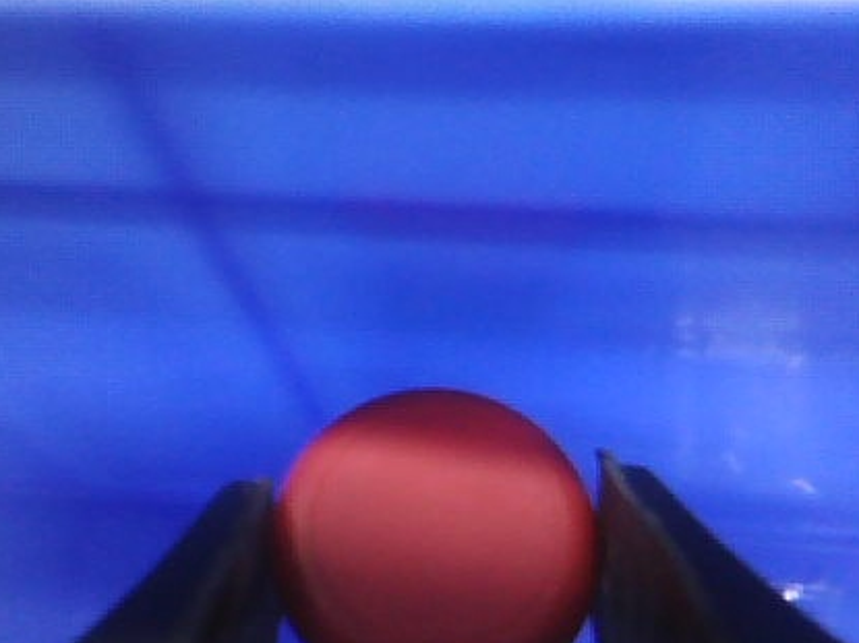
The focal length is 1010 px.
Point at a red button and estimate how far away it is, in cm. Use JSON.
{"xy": [437, 522], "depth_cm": 10.2}
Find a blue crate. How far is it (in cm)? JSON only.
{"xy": [700, 172], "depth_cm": 9.2}
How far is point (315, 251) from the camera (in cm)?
11.2
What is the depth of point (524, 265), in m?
0.110
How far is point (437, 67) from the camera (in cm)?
8.3
